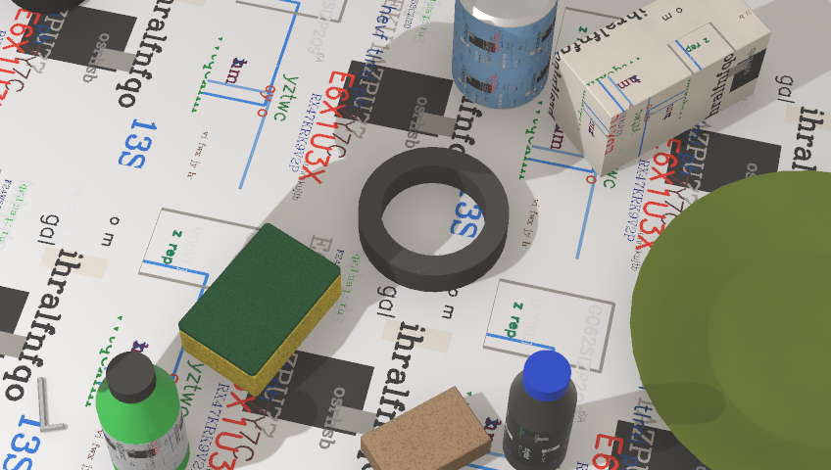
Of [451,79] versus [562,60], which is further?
[451,79]

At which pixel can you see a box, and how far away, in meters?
(655, 76), 1.324 meters

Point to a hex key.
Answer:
(43, 409)

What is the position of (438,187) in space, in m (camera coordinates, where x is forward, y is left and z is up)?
(1.367, -0.017, 0.035)

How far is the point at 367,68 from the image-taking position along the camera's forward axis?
1422mm

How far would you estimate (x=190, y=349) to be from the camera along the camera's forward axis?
4.206 ft

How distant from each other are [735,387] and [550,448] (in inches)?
6.02

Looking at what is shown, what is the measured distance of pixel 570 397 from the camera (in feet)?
3.88

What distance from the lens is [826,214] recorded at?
52.94 inches

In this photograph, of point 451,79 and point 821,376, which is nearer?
point 821,376

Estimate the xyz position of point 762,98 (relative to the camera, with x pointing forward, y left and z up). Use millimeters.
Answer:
(1413, -264, 104)

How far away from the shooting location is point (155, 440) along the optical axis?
3.872ft

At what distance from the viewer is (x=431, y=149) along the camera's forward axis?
1.35 metres

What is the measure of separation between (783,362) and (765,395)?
0.095 ft

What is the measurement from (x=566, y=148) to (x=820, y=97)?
0.20 meters

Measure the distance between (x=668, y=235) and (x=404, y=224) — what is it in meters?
0.19

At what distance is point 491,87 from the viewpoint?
137.6 cm

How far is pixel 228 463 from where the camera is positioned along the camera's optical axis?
4.105 feet
